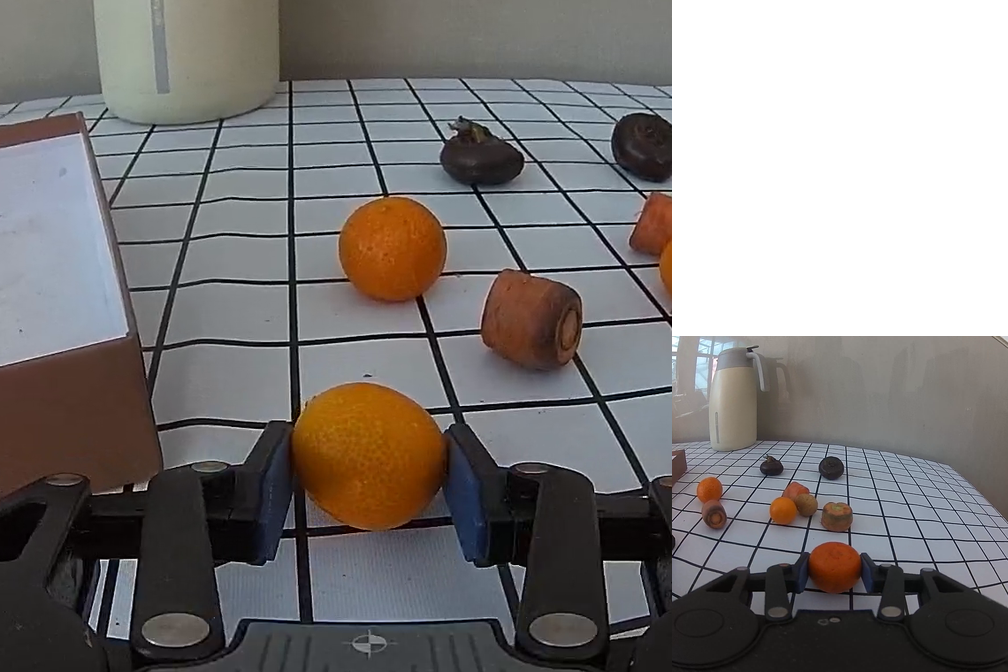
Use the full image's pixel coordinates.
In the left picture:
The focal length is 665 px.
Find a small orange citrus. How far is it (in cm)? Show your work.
Pixel: (369, 454)
Opposite edges: (297, 420), (437, 491)
Apparent size = sqrt((437 - 297)^2 + (491 - 420)^2) = 157 px
Physical size: about 3.3 cm
Depth = focal length * physical size / apparent size = 665 * 3.3 / 157 = 14.0 cm
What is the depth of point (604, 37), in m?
0.566
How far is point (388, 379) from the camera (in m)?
0.210
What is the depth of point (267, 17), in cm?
43.6
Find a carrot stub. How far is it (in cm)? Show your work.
Pixel: (530, 320)
Opposite edges: (482, 309), (580, 335)
Apparent size = sqrt((580 - 482)^2 + (335 - 309)^2) = 101 px
Physical size: about 3.3 cm
Depth = focal length * physical size / apparent size = 665 * 3.3 / 101 = 21.7 cm
